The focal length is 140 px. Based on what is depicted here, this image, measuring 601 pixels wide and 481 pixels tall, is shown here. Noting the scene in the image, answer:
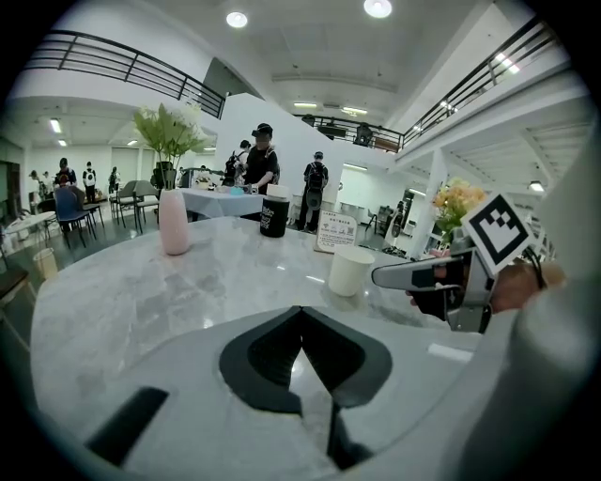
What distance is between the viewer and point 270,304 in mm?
186

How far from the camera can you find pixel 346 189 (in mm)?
4823

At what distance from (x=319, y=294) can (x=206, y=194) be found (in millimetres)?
1146

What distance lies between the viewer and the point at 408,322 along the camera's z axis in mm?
181

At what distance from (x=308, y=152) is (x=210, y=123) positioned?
2.922m

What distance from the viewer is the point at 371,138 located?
3884 mm

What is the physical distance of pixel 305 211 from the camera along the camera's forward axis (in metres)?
3.030

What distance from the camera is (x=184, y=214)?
0.234 meters

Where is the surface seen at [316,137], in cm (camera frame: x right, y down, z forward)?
(38.7, -238.0, 298.1)

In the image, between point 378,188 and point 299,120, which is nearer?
point 299,120

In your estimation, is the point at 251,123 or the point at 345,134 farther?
the point at 345,134

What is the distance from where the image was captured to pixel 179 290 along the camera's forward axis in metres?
0.161

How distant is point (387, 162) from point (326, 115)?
2872 mm

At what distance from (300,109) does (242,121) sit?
9.299 feet

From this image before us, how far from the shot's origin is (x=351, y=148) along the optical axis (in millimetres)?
4001

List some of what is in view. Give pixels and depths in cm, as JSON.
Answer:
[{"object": "black canister", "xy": [274, 216], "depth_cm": 40.7}]

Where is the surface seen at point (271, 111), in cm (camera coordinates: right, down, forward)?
(-73.5, -320.9, 288.3)

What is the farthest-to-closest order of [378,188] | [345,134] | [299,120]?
[378,188] > [345,134] > [299,120]
